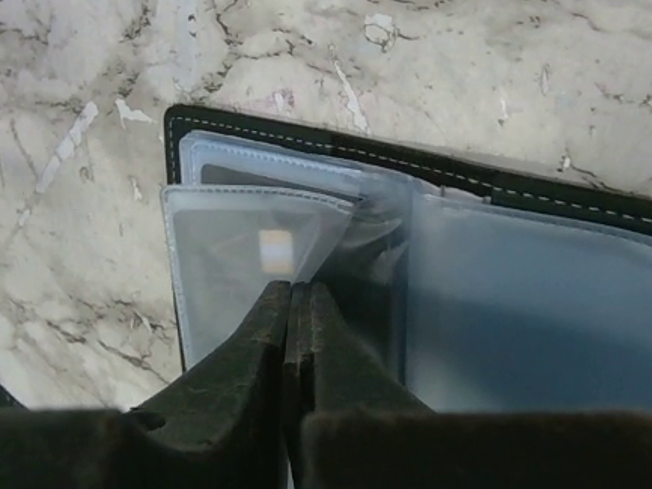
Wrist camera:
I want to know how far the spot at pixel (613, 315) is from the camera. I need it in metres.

The depth is 0.120m.

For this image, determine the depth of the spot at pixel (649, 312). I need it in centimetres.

About 11.6cm.

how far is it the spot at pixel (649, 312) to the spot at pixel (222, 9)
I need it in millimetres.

Approximately 122mm.

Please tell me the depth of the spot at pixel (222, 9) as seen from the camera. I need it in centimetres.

Maybe 16.6cm.

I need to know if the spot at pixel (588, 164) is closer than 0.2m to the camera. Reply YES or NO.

YES

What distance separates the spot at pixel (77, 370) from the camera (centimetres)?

Estimated at 28.2cm.

